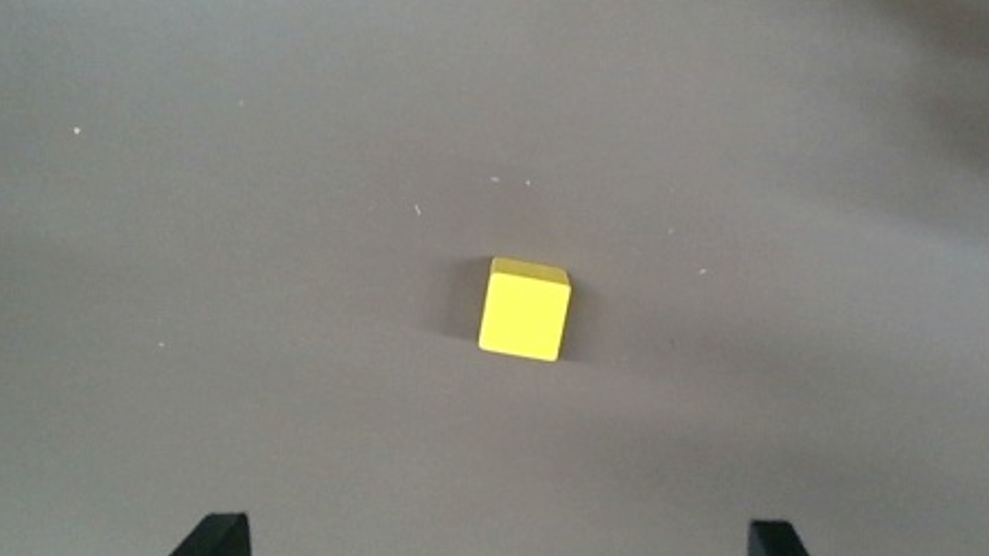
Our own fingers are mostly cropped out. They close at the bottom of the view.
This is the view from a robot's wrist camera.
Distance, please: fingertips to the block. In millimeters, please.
357

